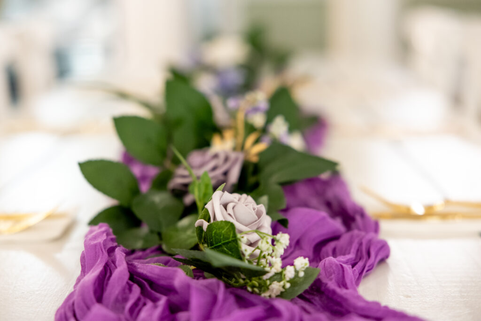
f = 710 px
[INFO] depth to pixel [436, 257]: 81 cm
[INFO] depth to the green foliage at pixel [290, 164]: 89 cm
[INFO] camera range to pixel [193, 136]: 99 cm
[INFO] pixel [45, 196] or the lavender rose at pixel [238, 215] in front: The lavender rose at pixel [238, 215]
